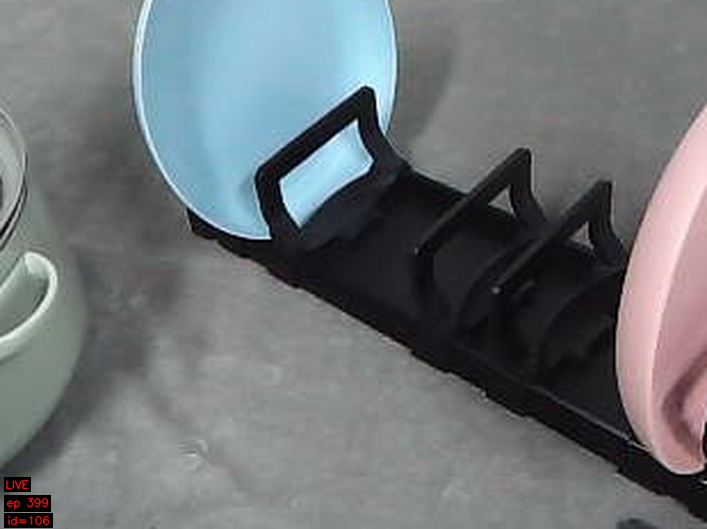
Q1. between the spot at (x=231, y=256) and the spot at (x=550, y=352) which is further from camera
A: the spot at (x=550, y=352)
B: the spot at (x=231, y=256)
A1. B

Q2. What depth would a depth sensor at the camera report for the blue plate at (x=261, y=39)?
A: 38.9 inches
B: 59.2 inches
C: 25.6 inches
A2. C

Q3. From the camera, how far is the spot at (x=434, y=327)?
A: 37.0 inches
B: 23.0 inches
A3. B

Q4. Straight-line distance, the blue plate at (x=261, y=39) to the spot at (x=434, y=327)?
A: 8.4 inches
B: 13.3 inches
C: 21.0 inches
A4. A

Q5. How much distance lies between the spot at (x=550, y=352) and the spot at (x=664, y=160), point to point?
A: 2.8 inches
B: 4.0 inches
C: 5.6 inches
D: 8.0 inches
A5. D

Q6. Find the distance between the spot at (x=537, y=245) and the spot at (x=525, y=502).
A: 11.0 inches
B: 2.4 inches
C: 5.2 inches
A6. C

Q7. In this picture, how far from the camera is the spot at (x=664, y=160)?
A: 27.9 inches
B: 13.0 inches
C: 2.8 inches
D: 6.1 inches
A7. A

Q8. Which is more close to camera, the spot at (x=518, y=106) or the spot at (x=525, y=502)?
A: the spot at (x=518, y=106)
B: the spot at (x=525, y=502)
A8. B

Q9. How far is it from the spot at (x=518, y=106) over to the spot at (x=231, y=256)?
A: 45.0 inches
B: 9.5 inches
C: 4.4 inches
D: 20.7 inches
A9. B

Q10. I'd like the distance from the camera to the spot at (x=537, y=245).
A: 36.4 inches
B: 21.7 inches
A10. B

